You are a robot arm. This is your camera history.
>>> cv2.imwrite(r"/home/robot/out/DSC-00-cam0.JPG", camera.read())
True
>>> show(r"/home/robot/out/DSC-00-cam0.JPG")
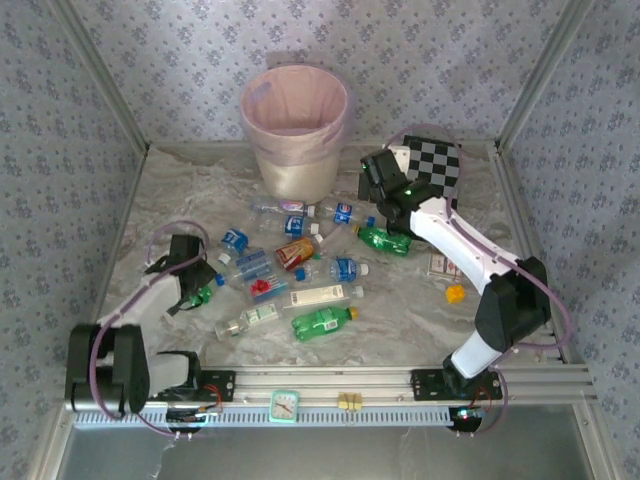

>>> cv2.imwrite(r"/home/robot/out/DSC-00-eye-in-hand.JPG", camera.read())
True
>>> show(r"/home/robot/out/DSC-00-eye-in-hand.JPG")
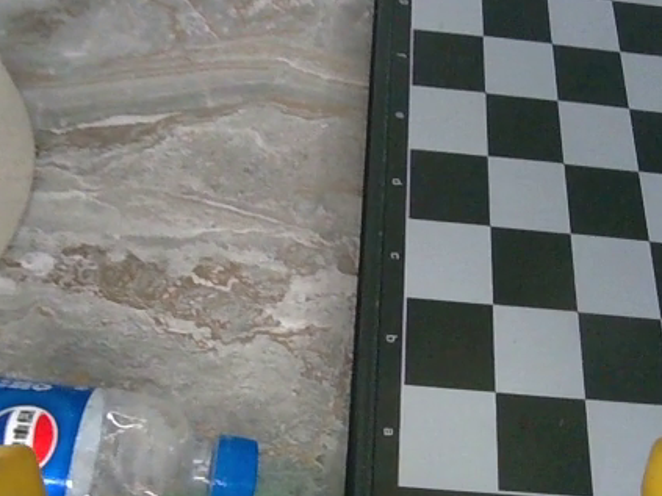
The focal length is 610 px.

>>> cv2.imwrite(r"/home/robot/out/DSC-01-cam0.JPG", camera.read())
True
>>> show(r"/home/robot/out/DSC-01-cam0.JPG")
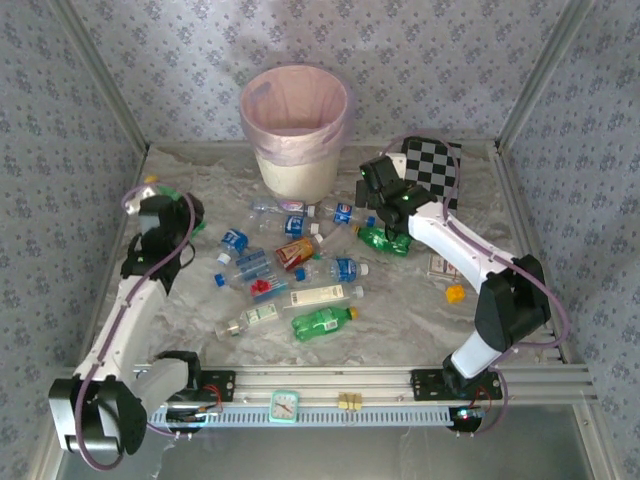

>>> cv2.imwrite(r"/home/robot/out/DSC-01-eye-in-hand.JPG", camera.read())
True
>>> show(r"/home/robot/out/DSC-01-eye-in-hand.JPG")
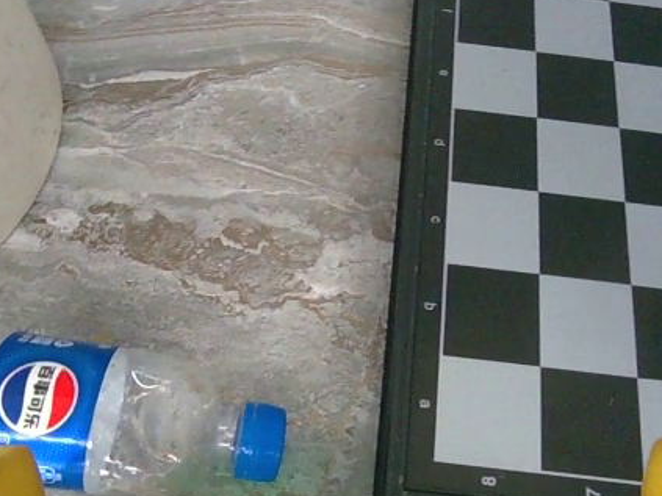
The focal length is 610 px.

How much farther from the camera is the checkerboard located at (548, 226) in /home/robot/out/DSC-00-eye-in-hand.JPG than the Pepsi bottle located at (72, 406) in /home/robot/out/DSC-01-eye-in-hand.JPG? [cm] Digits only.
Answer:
7.7
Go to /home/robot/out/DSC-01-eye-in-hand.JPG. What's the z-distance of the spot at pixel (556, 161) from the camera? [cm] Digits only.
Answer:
27.9
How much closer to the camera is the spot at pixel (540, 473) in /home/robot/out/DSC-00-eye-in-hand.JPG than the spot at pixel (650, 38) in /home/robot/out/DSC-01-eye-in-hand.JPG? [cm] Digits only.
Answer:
5.9
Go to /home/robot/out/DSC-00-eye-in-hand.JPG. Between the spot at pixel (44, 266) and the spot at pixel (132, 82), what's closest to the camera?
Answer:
spot at pixel (44, 266)
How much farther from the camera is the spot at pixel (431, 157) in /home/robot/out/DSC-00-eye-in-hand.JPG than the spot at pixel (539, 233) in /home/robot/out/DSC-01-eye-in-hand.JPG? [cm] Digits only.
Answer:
4.1
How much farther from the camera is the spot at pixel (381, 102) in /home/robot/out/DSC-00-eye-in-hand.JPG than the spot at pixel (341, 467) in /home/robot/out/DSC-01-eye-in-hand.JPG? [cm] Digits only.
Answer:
5.3
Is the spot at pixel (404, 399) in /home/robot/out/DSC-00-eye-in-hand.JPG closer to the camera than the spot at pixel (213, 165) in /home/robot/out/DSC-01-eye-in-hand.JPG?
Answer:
Yes.
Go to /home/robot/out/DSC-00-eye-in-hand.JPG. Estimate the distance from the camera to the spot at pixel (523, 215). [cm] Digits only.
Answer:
29.6
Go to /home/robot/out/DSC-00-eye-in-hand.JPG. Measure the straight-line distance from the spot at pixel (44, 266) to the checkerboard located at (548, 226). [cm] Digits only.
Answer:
25.4
